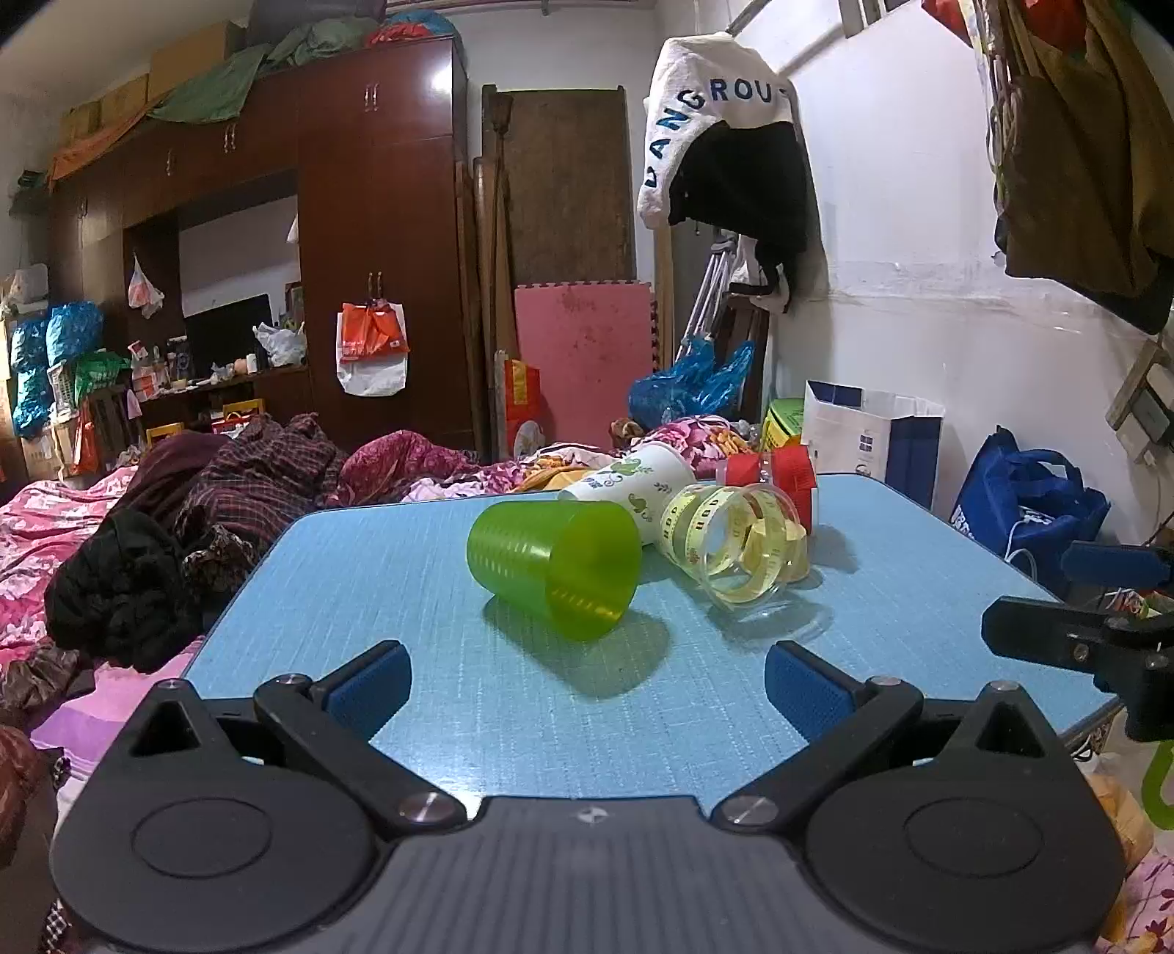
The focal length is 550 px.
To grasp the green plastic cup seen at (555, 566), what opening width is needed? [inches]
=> 2.5 in.
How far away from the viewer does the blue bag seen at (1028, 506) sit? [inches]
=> 22.5 in.
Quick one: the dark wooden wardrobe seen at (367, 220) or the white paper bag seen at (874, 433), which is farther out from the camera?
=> The dark wooden wardrobe.
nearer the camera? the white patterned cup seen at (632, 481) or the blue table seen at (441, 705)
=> The blue table.
